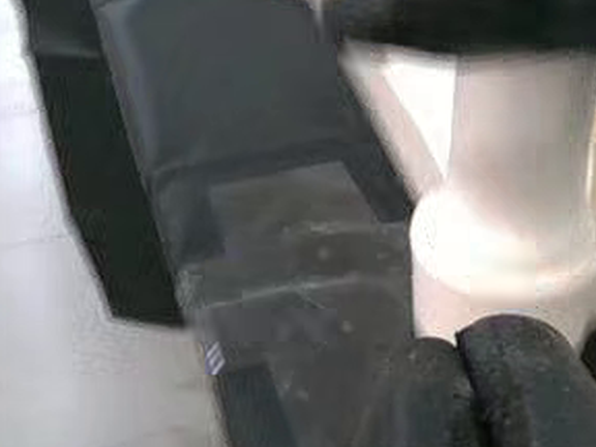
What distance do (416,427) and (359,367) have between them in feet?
0.501

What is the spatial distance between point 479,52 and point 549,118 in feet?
0.111

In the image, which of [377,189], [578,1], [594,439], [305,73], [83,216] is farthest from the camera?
[83,216]

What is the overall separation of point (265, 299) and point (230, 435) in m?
0.050

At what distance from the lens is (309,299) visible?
0.248 meters

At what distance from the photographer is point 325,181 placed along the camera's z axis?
303 mm

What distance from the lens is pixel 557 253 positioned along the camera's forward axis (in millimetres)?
194

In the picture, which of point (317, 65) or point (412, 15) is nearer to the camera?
point (412, 15)

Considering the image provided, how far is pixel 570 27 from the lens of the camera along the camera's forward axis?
14.6 cm

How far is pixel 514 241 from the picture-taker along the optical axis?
19.5 centimetres

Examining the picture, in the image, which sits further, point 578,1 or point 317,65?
point 317,65

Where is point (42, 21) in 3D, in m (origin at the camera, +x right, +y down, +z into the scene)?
(-0.212, -0.169, 0.749)

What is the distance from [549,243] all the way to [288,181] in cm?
12.8

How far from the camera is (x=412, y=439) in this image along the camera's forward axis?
7.0cm

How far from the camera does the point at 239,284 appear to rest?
0.256m

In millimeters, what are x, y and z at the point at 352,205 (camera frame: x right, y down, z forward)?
(20, -6, 290)

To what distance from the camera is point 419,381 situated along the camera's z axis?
3.12 inches

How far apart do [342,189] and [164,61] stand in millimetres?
133

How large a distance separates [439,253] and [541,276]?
0.026 meters

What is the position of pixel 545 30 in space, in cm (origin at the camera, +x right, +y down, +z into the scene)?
(4.4, -3.5, 14.7)

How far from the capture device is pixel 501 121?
18.0cm

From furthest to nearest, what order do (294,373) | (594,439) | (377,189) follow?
(377,189) → (294,373) → (594,439)

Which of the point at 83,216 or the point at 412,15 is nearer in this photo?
the point at 412,15
